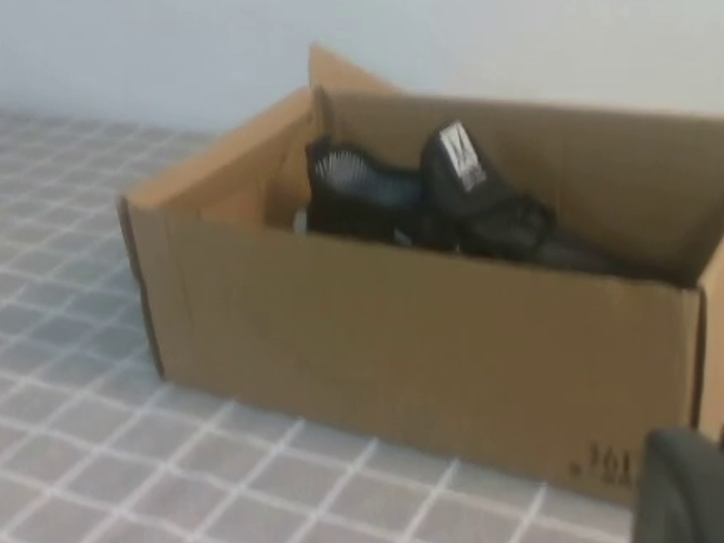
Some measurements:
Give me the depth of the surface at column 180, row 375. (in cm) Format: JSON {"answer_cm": 60.2}
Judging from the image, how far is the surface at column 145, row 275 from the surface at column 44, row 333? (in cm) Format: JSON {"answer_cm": 15.7}
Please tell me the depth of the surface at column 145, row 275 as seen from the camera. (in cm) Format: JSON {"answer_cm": 57.2}
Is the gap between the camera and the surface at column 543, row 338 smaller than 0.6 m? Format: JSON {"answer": true}
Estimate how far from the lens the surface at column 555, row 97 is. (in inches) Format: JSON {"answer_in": 33.0}
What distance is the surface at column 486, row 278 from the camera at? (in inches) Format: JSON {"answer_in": 18.0}
